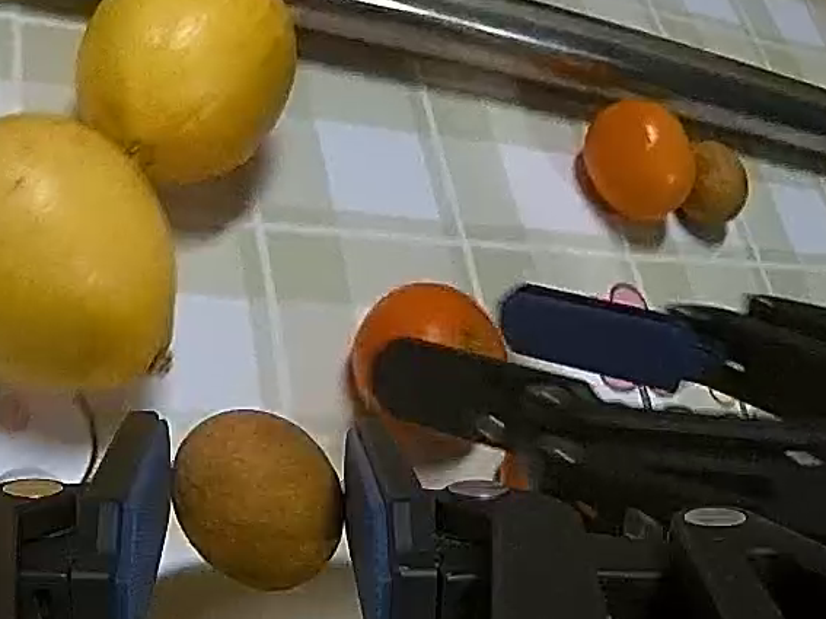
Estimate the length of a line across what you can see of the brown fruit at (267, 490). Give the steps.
Actual size ≈ 2.3 cm
Endpoints: (195, 545), (321, 451)
Apparent size = √((321 − 195)² + (545 − 451)²) = 157 px
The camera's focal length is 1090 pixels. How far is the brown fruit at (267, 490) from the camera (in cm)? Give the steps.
Distance from the camera = focal length × actual size / apparent size = 1090 × 2.3 / 157 = 16.0 cm
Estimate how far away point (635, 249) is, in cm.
35.0
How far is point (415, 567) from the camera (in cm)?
10.5
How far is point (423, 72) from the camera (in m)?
0.359
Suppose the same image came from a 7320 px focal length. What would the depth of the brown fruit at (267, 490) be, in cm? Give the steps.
Distance from the camera = focal length × actual size / apparent size = 7320 × 2.3 / 157 = 107.2 cm
